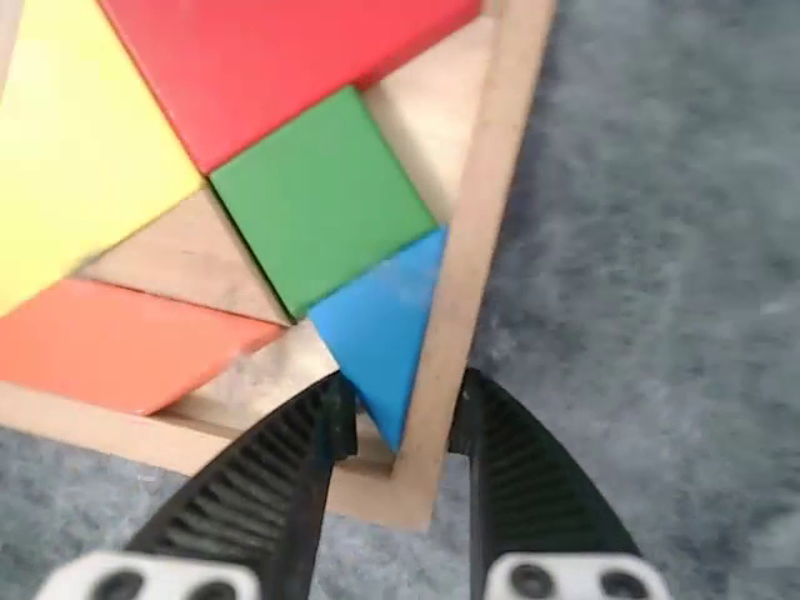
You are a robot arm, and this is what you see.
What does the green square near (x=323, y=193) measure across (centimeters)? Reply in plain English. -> Width-wise, the green square near (x=323, y=193) comes in at 4.1 cm.
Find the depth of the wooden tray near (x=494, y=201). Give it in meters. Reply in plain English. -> Along the camera's viewing axis, the wooden tray near (x=494, y=201) is 0.128 m out.
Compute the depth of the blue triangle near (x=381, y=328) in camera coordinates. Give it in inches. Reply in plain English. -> The blue triangle near (x=381, y=328) has a depth from the camera of 5.4 in.
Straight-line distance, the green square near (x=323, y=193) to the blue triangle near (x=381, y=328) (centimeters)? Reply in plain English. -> The 3D distance between the green square near (x=323, y=193) and the blue triangle near (x=381, y=328) comes to 3.5 cm.
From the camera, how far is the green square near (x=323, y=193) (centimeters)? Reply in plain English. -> Along the camera's viewing axis, the green square near (x=323, y=193) is 13.5 cm out.
